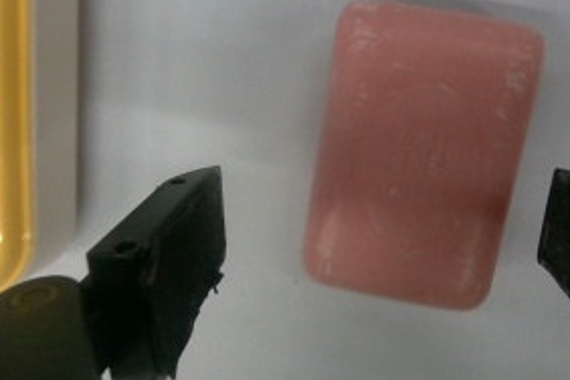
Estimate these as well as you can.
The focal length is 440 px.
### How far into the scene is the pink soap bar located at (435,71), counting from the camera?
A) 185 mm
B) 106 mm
B) 106 mm

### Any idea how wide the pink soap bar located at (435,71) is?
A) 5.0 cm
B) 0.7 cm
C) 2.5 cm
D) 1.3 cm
A) 5.0 cm

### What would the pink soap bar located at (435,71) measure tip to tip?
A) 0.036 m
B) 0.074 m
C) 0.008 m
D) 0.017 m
B) 0.074 m

